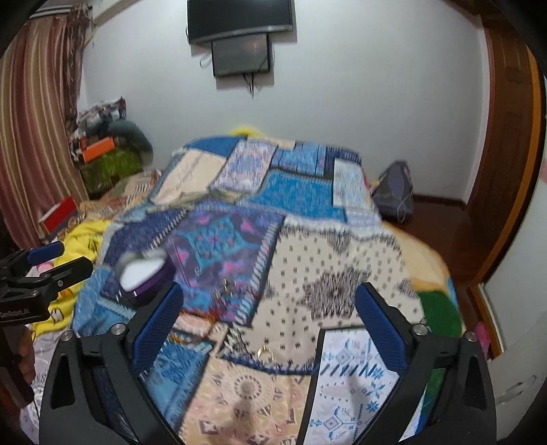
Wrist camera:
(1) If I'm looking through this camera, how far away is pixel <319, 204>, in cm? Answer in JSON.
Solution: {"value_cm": 59.8}
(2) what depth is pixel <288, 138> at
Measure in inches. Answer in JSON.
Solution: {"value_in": 57.6}
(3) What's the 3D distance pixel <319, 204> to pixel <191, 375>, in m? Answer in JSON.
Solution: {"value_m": 0.531}
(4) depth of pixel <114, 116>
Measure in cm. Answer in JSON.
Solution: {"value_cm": 123.8}
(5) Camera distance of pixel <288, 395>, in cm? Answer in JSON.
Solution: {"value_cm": 17.5}
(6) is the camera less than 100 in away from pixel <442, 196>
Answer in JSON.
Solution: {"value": true}
